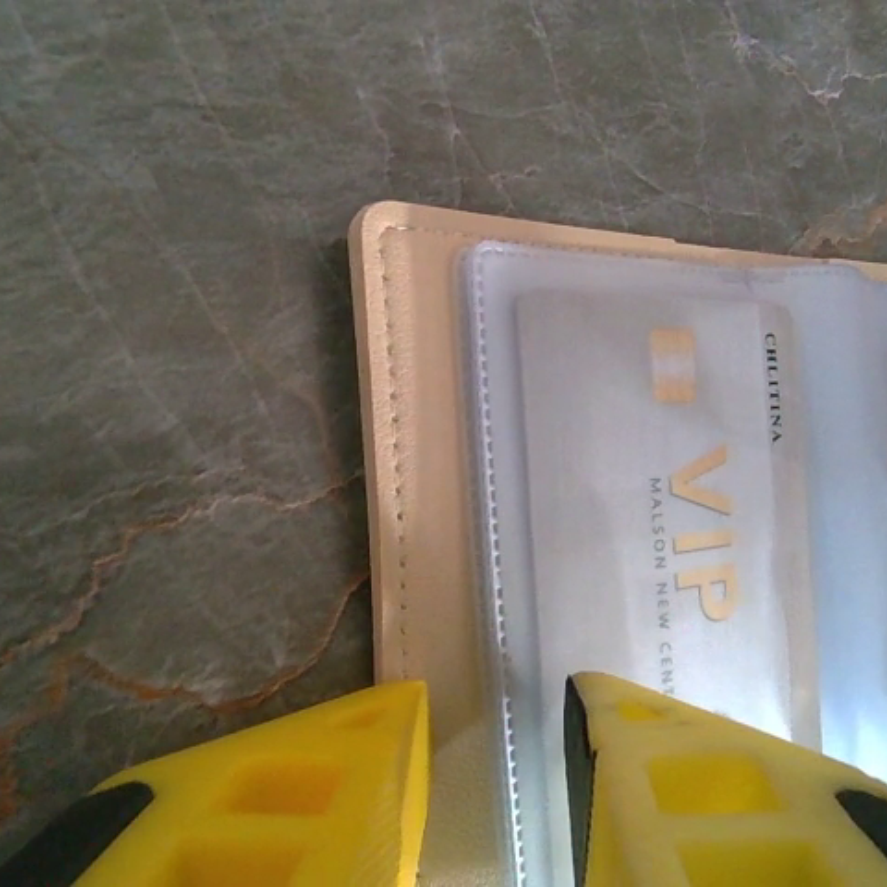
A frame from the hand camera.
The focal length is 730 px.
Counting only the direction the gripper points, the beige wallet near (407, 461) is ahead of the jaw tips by 12 mm.
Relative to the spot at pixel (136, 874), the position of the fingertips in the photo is higher.
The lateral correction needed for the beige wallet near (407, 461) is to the left.
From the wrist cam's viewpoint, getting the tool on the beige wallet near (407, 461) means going up.
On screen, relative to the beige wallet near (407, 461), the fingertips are lower.
